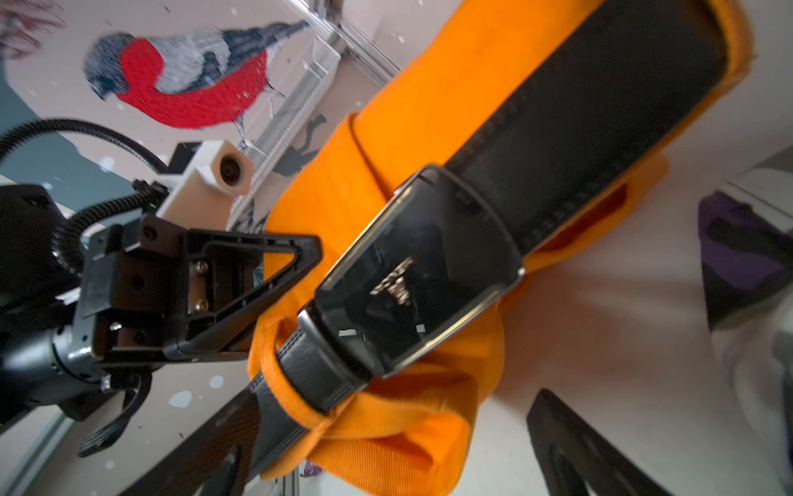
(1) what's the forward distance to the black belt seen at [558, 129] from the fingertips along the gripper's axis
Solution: About 22 millimetres.
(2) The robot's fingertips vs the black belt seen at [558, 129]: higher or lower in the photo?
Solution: Lower.
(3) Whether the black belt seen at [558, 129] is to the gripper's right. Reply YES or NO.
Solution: YES.
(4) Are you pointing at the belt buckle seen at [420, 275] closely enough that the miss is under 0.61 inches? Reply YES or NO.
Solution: NO.
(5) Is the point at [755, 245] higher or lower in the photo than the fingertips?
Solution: Higher.
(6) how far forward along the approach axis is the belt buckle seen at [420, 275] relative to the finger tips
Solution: About 16 millimetres.
